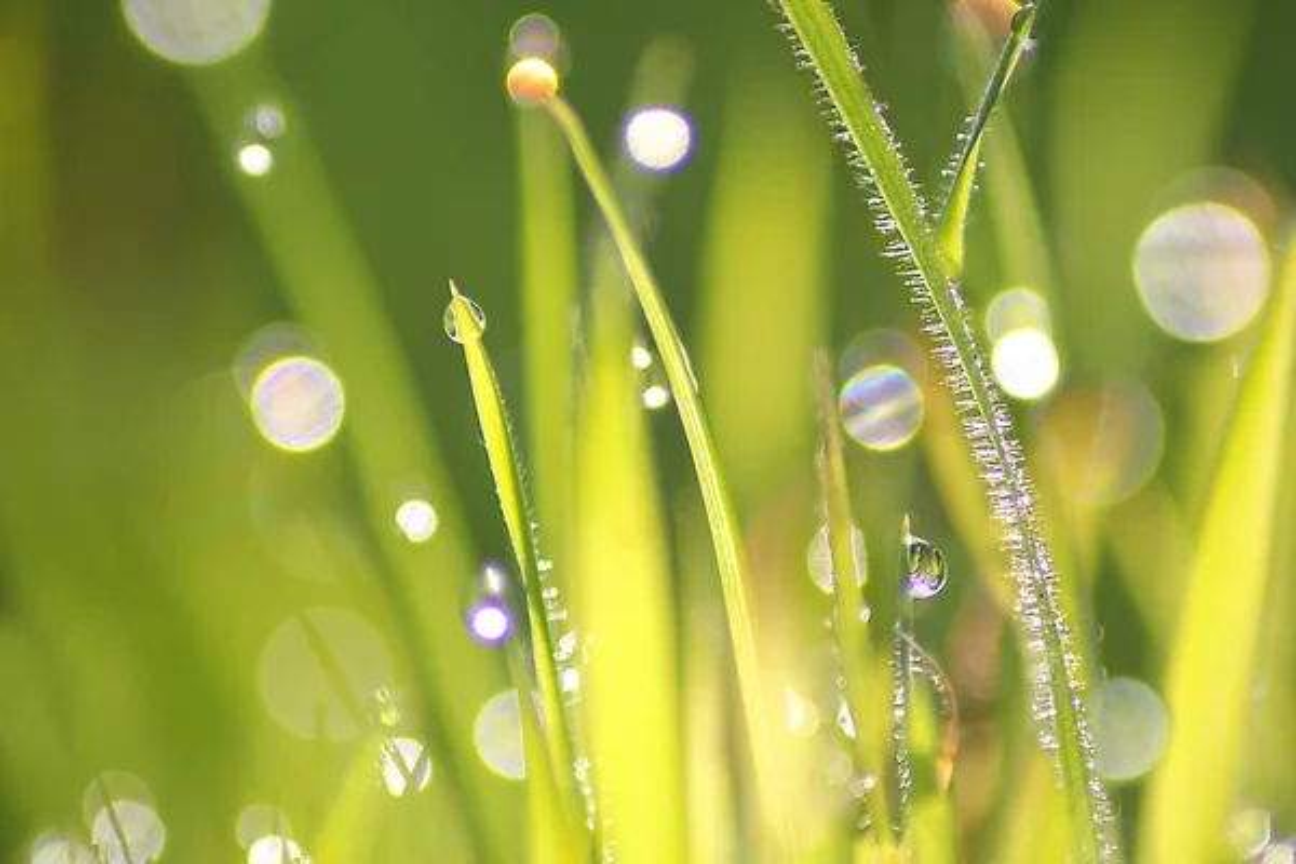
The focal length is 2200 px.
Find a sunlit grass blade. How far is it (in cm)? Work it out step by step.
Pixel: (707, 474)
Opposite edges: (558, 98), (785, 856)
Span in the image = sqrt((785 - 558)^2 + (856 - 98)^2) = 791 px
Actual span: about 4.0 cm
Distance from the camera = focal length * actual span / span in the image = 2200 * 4.0 / 791 = 11.1 cm
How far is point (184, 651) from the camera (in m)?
0.150
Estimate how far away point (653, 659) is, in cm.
12.2
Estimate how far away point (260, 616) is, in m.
0.153
